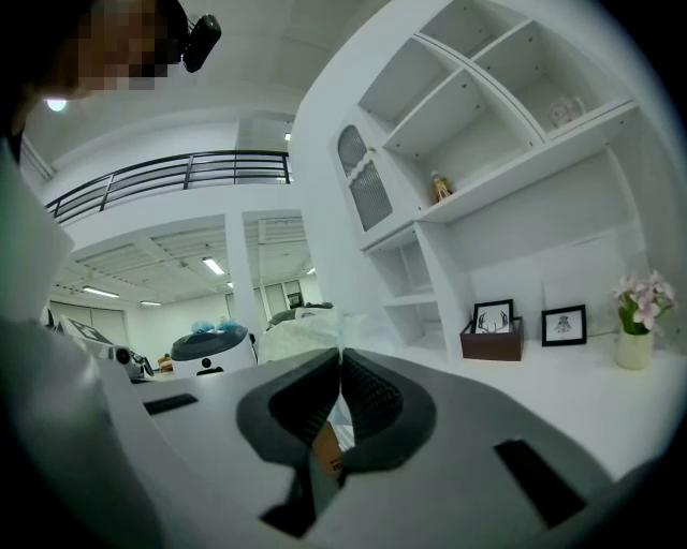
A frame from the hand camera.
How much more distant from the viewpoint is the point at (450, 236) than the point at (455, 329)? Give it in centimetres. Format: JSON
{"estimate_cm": 12.0}
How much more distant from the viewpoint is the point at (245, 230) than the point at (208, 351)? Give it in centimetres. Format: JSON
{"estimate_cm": 171.2}
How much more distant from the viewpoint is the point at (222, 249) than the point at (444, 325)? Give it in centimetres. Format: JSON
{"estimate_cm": 241.0}
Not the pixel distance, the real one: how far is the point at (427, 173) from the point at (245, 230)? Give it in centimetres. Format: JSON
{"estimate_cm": 267.3}
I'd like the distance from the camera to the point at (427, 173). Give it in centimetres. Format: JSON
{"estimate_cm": 60.1}
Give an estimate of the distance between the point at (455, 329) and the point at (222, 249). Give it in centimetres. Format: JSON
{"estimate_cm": 379.4}
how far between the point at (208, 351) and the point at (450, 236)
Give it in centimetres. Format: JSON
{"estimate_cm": 127.9}
